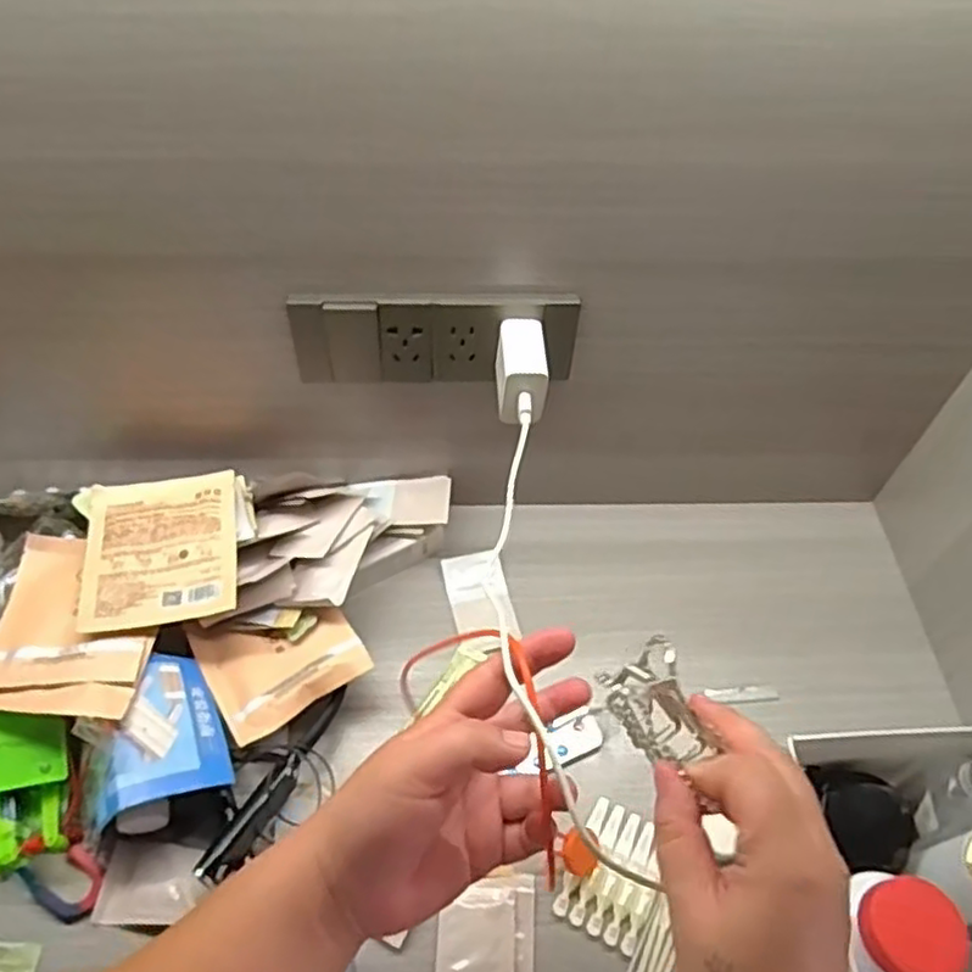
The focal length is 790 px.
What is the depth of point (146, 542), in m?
0.58
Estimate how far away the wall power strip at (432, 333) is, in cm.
55.1
